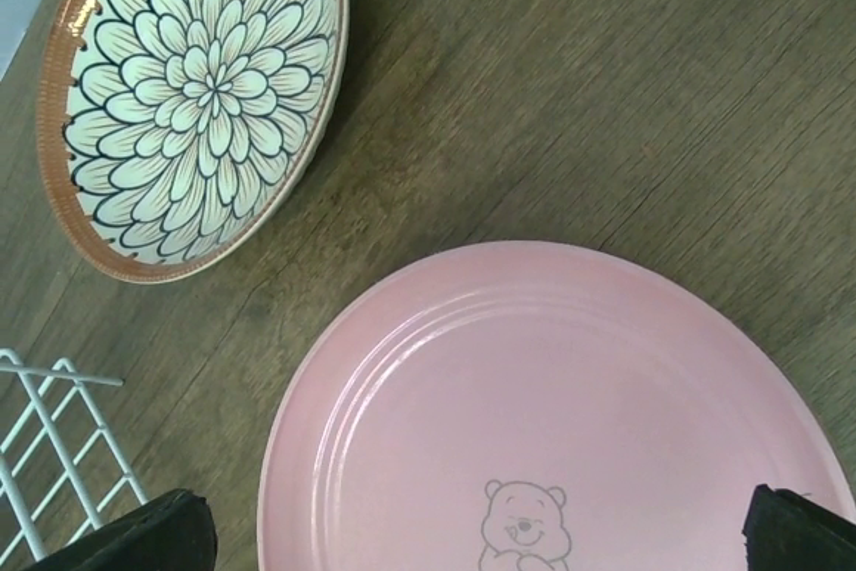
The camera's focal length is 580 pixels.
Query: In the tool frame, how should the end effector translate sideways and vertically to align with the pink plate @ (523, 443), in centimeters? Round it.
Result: right 2 cm / down 5 cm
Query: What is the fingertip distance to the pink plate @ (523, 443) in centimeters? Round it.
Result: 11 cm
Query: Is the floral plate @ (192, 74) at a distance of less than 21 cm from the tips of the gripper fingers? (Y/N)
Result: N
